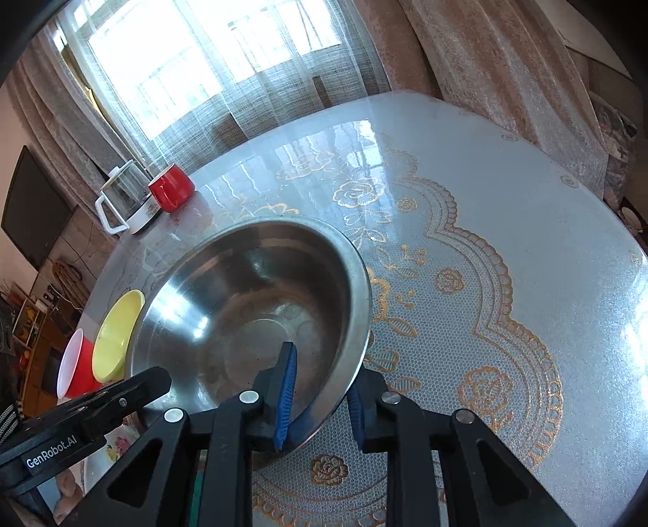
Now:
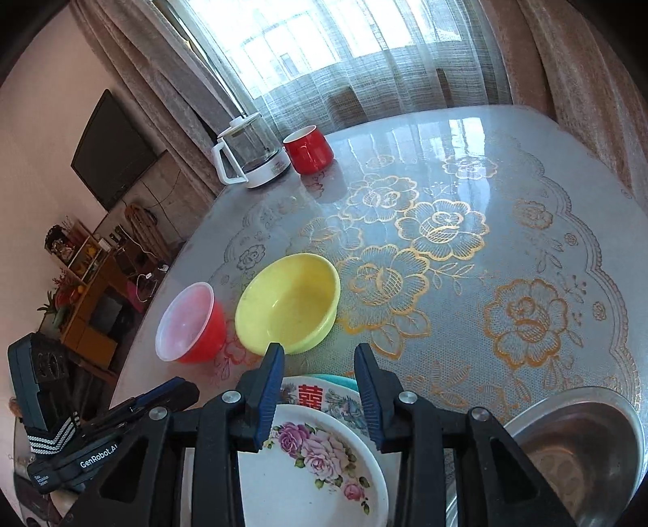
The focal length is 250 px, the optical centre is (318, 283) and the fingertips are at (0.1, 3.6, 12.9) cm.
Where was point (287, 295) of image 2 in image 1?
[132, 332]
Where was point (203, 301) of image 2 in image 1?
[77, 345]
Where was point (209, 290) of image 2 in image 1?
[81, 335]
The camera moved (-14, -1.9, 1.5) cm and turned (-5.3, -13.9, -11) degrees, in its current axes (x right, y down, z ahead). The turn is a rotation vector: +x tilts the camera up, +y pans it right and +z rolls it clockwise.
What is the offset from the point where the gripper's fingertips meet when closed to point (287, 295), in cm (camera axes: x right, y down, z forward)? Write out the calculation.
Match in image 1: (132, 332)
Lens distortion: too large to triangulate
Estimated depth ≈ 28.8 cm
Right of the camera = (x − centre x) × depth ÷ focal length = (287 − 318) × 28.8 ÷ 250 = -3.6 cm
Down from the camera = (y − centre y) × depth ÷ focal length = (295 − 283) × 28.8 ÷ 250 = 1.4 cm
Offset = (right, down, depth) − fingertips = (-3.6, 1.4, 28.8) − (0.1, 3.6, 12.9) = (-3.7, -2.2, 15.9) cm
Would closing now pinch that exact spot? no
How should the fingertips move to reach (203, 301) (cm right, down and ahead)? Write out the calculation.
Match in image 1: (77, 345)
Lens distortion: too large to triangulate
Estimated depth ≈ 31.4 cm
Right of the camera ≈ -15.6 cm
Down from the camera ≈ 2.4 cm
Offset = (right, down, depth) − fingertips = (-15.6, 2.4, 31.4) − (0.1, 3.6, 12.9) = (-15.7, -1.2, 18.5) cm
Would closing now pinch that exact spot? no
